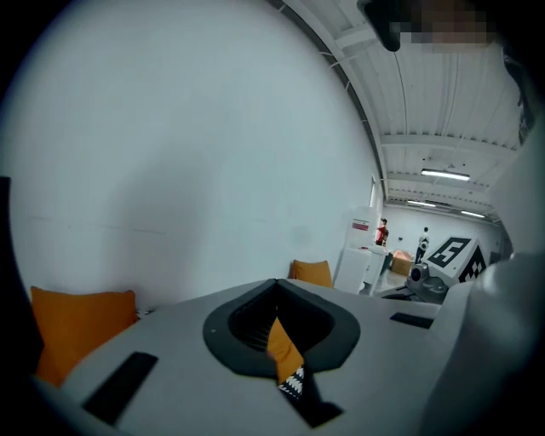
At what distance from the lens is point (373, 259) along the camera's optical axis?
1806 mm

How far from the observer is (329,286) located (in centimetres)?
77.8

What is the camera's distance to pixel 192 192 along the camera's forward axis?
349 millimetres

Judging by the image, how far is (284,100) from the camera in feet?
1.663

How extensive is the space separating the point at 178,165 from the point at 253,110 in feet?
1.170

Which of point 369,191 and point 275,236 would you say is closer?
point 275,236

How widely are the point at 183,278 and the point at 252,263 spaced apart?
28.0 centimetres

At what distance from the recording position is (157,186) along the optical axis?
281 mm

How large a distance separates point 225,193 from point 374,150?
127.71 inches

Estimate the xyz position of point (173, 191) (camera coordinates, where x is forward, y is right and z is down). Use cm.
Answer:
(31.2, -29.2, -7.8)

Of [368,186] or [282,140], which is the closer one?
[282,140]

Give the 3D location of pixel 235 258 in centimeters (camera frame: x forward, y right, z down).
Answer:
(48.4, -15.4, 16.1)

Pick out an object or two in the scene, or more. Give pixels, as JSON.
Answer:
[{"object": "orange cushion", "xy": [81, 324]}]

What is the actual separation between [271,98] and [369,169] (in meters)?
2.207

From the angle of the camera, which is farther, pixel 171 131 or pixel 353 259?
pixel 353 259

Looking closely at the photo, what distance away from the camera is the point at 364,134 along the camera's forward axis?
1620mm

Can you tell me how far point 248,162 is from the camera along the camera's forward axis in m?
0.455

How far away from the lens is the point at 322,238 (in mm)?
941
